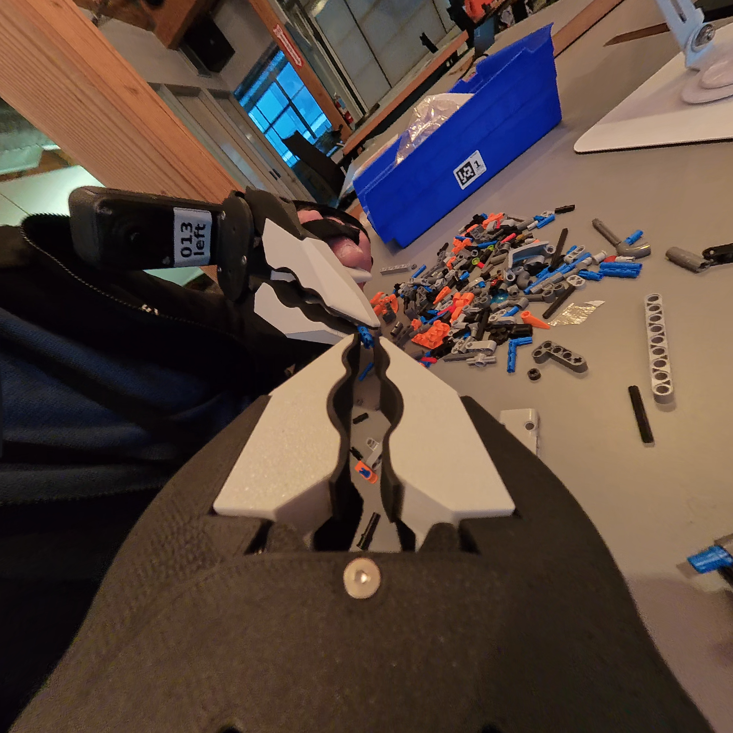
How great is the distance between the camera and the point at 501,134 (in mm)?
414

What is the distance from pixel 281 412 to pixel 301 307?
10.8 cm

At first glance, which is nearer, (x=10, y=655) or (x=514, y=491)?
(x=514, y=491)

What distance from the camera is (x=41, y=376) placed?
9.12 inches

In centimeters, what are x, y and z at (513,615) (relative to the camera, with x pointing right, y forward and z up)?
(2.2, 4.6, -3.7)

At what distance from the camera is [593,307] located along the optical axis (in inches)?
8.25

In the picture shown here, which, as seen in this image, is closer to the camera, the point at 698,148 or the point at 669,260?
the point at 669,260

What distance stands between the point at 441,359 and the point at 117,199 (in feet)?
0.806

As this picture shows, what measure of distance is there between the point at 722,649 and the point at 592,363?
0.130 m

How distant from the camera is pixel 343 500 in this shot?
232 mm

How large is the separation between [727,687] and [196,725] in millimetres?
158

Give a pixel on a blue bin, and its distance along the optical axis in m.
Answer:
(476, 159), 0.427 m

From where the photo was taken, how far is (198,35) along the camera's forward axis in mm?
4463

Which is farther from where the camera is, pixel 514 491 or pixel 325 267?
pixel 325 267

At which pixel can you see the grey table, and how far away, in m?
[594, 456], 0.157 m

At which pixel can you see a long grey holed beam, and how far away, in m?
(658,349), 0.164 m

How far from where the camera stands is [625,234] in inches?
9.09

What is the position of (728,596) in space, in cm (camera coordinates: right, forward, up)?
(12.6, 10.7, -8.0)

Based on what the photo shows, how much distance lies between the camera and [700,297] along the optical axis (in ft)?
0.562

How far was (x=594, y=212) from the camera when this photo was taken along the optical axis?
26.9 cm
